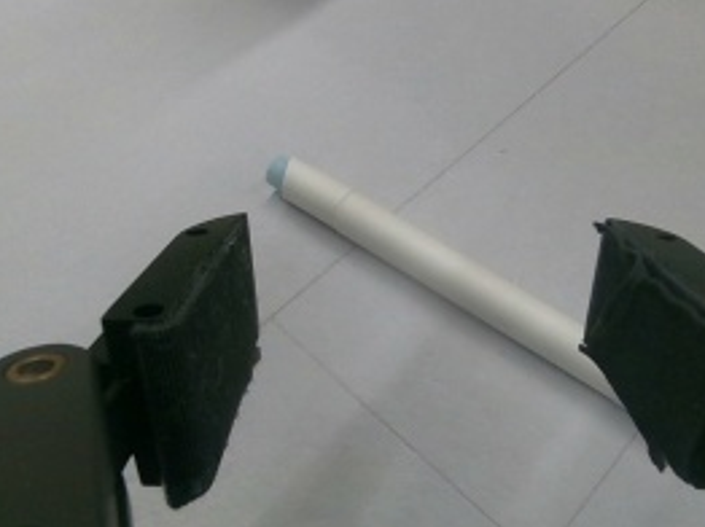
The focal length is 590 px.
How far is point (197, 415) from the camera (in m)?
0.08
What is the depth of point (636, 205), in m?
0.18
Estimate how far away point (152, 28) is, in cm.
22.6
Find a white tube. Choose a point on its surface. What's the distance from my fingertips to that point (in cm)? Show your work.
Where the fingertips would meet: pixel (410, 289), depth ≈ 10.8 cm
White tube: pixel (402, 246), depth ≈ 16.3 cm
Ahead = object depth − fingertip depth = 16.3 − 10.8 = 5.5 cm
Right of the fingertips ≈ 0.0 cm
Down from the fingertips ≈ -1.5 cm
Distance = √(ahead² + right² + down²) = √(5.5² + 0.0² + (-1.5)²) = 5.7 cm
